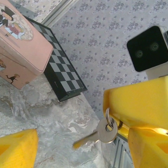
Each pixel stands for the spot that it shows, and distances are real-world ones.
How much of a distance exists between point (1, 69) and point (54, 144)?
224 millimetres

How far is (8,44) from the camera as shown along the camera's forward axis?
28.3 cm

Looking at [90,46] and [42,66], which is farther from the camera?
[90,46]

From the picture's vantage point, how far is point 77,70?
75.4 centimetres

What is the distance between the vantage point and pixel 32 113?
0.35 m

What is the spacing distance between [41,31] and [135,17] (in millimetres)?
428

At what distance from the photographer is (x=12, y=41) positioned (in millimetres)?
298

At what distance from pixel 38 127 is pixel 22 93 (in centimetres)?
9.7

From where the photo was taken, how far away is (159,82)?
8.5cm

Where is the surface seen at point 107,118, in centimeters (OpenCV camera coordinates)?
(1.4, 2.2, 8.6)

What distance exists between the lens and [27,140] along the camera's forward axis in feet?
0.25

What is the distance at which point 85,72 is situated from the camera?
2.426ft

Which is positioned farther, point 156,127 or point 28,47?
point 28,47

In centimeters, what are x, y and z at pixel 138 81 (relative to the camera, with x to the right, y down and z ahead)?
(25.8, -1.4, 65.7)

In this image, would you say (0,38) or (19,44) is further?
(19,44)

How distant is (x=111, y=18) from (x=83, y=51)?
0.674ft

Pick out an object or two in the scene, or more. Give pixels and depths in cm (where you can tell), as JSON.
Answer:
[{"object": "silver key", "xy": [101, 135]}, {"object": "folded chessboard", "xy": [61, 73], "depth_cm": 50.4}, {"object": "pink box", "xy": [8, 45], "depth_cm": 28.1}]

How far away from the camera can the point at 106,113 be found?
0.08 meters
